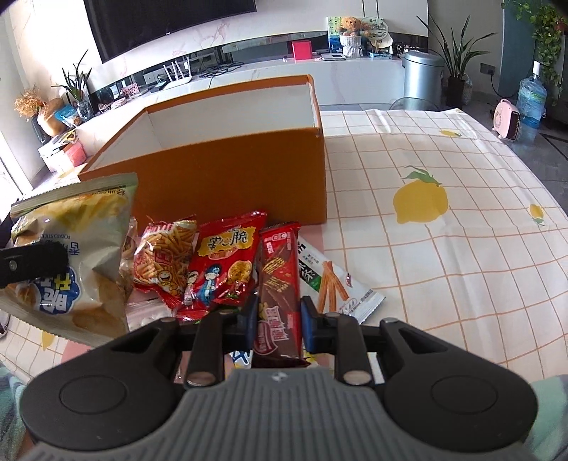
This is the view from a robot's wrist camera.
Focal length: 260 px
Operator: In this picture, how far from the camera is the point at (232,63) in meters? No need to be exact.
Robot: 1.6
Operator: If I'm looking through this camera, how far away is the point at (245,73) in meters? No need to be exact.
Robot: 1.4
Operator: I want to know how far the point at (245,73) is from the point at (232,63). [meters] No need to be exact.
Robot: 0.3
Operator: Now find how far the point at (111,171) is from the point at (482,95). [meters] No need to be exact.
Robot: 2.5
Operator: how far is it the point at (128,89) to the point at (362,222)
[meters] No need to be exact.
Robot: 2.2
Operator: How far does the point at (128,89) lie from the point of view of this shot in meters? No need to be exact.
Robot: 1.6
